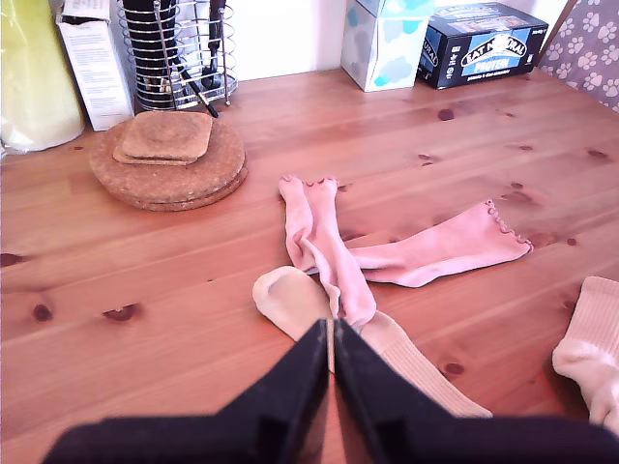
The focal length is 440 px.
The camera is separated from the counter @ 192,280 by 43.7 cm.
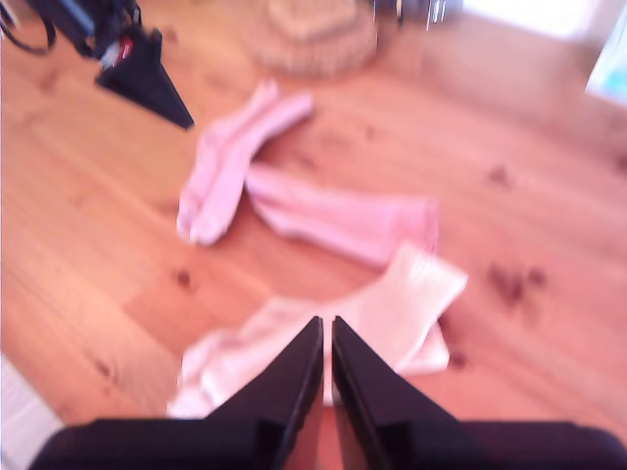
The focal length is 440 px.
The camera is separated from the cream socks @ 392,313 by 35.4 cm.
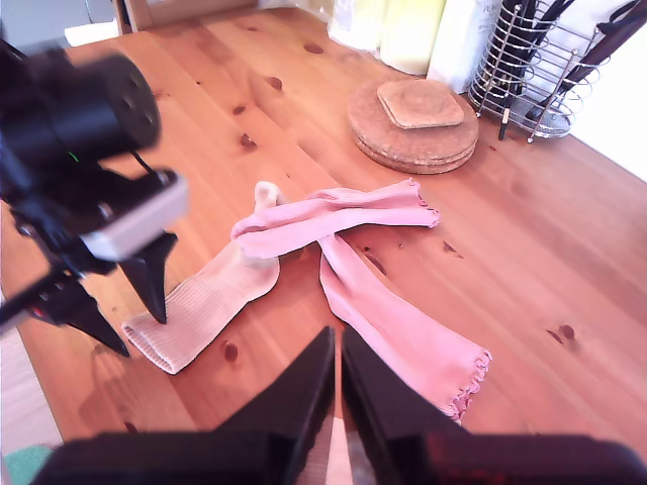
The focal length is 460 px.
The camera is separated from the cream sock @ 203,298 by 43.4 cm.
